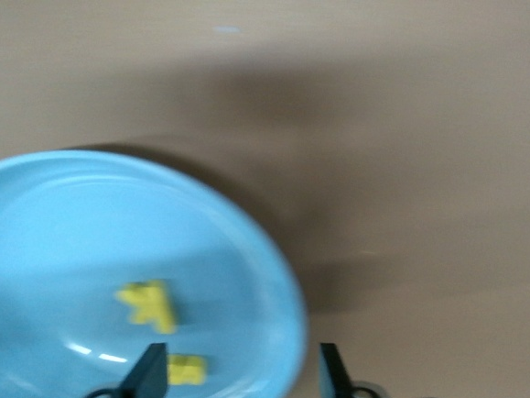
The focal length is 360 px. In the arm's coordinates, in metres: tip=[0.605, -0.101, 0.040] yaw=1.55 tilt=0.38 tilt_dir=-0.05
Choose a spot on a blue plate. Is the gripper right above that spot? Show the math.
Blue plate: pixel (52, 229)
Where the gripper would land: (247, 310)
Error right in the image ~ -0.096 m
Error up in the image ~ 0.049 m
Image right, in the arm's axes = (cos(yaw), sin(yaw)) = (cos(1.55), sin(1.55)) = (0.021, 1.000)
Image up, in the arm's axes = (-sin(yaw), cos(yaw)) = (-1.000, 0.021)
Move = error right * image right + error up * image up = -0.096 * (0.021, 1.000) + 0.049 * (-1.000, 0.021) = (-0.051, -0.095) m
Target = tip + move = (0.605, -0.101) + (-0.051, -0.095) = (0.554, -0.196) m
Distance to move = sqrt((-0.051)**2 + (-0.095)**2) = 0.108 m
Lined up (within 0.02 m)? 0.108 >= 0.02, so no
